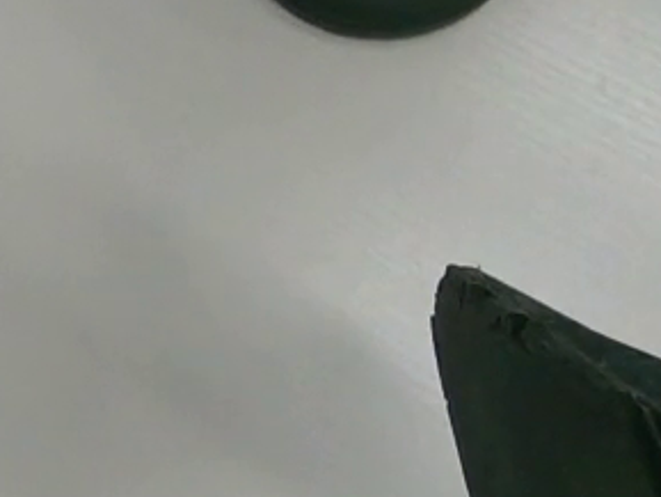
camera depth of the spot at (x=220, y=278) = 328 mm
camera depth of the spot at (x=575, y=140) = 333 mm
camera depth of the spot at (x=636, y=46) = 337 mm
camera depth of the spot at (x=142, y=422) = 323 mm
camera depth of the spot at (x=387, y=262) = 329 mm
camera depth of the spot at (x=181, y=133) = 332 mm
